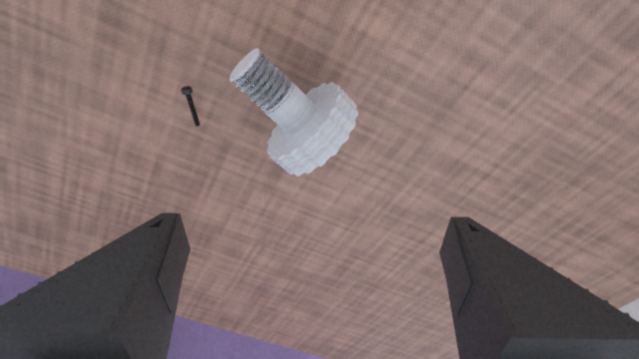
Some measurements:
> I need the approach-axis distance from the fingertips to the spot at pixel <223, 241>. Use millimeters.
Still 113 millimeters.
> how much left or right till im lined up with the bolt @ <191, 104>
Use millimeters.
From here, 68 millimeters left.
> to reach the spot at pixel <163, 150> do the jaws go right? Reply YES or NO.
NO
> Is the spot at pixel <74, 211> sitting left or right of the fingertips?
The spot at pixel <74, 211>? left.
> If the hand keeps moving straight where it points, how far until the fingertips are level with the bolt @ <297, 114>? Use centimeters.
It's 7.8 centimeters.
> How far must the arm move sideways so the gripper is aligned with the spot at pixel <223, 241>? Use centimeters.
7.0 centimeters left, more or less.
